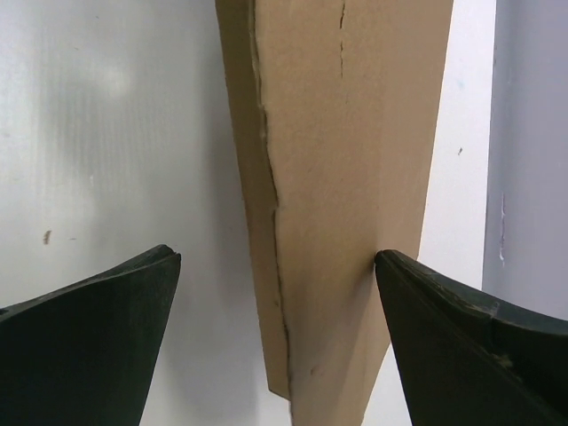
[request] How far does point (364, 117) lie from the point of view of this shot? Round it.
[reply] about 12 cm
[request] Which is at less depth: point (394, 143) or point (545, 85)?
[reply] point (394, 143)
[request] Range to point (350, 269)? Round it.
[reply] about 13 cm
